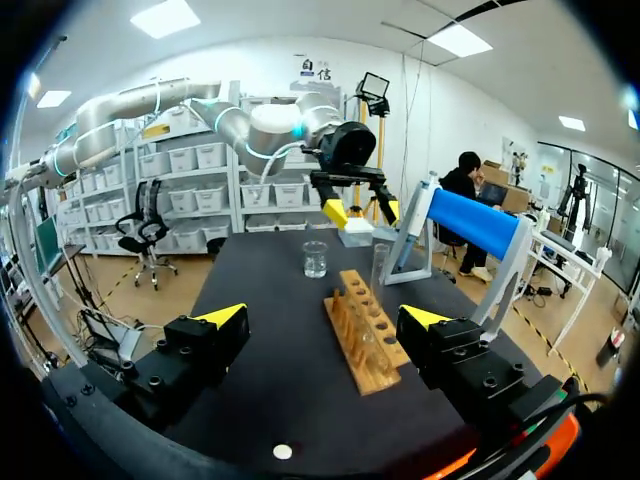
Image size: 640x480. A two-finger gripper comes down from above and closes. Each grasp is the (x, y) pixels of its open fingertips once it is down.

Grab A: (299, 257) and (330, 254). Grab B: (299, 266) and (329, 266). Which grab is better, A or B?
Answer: A

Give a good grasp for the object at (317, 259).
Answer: [[299, 257], [330, 257]]

